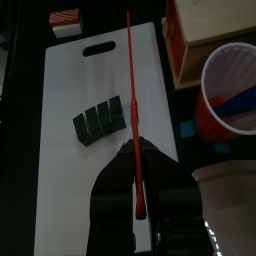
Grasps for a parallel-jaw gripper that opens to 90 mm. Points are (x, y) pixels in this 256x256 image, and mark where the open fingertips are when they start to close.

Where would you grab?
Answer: [[112, 96], [130, 136]]

